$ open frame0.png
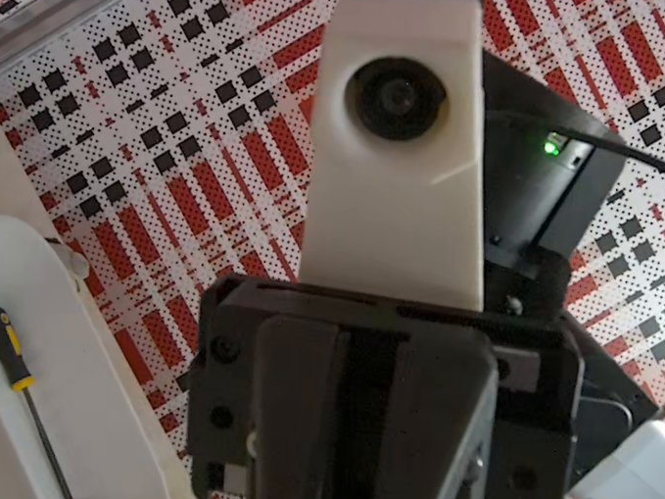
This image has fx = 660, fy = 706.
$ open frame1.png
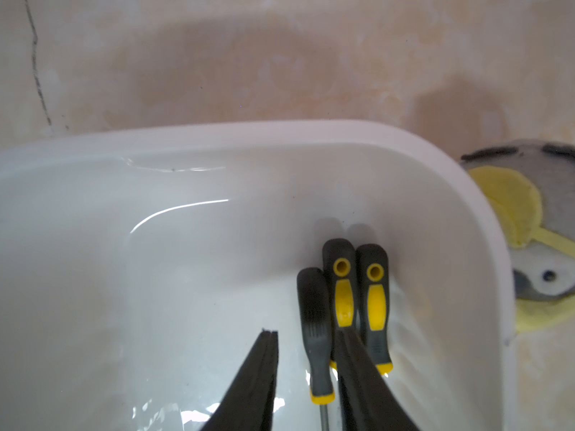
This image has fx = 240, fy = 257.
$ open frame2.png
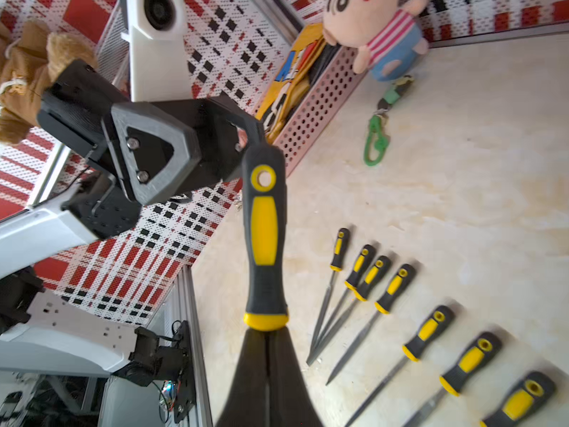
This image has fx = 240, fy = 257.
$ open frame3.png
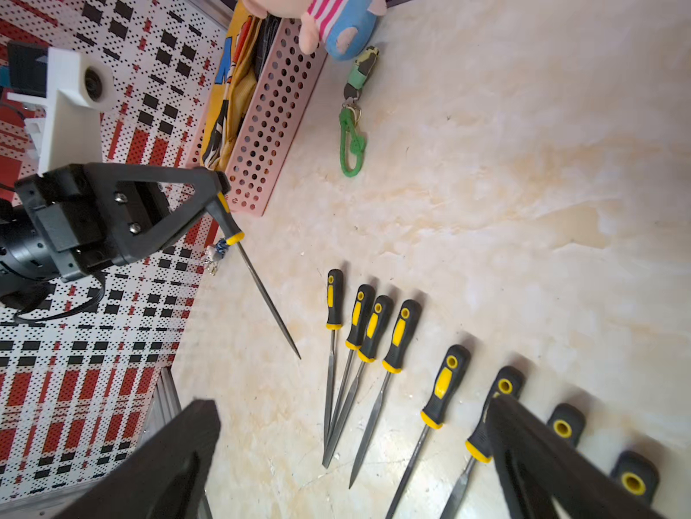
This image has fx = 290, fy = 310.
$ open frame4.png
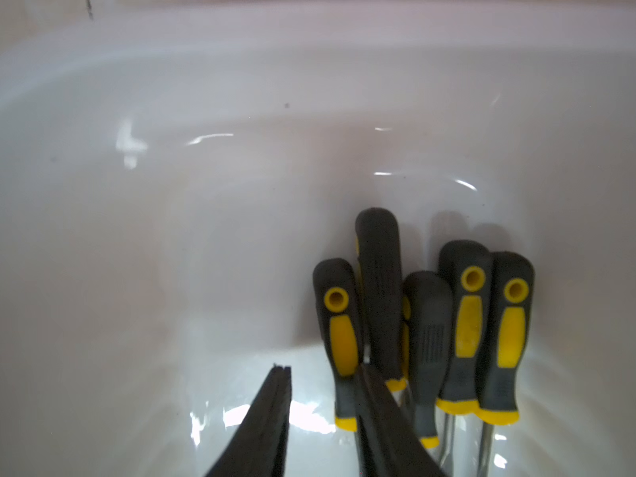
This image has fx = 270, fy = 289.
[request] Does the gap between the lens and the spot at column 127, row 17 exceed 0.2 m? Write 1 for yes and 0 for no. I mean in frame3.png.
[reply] 1
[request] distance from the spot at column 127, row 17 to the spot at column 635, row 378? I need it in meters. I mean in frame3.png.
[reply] 0.773 m
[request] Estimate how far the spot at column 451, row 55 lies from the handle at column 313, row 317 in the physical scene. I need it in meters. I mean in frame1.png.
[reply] 0.152 m
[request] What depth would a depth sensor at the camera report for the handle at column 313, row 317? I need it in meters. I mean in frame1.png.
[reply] 0.110 m
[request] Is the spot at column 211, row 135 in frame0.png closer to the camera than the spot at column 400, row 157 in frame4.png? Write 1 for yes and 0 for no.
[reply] 0
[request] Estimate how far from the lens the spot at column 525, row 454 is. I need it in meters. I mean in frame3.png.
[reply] 0.081 m
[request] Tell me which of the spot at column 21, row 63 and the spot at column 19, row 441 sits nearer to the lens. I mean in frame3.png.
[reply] the spot at column 21, row 63
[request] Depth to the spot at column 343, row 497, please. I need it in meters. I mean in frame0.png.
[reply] 0.137 m
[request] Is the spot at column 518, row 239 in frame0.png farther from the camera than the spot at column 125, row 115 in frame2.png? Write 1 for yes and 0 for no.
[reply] 1
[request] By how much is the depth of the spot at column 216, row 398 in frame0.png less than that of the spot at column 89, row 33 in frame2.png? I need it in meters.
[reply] 0.281 m
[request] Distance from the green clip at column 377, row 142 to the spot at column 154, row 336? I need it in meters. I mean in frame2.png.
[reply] 0.573 m
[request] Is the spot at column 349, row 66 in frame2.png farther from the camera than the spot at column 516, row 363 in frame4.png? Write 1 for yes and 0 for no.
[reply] 1
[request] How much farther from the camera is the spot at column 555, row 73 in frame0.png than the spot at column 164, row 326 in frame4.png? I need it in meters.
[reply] 0.691 m
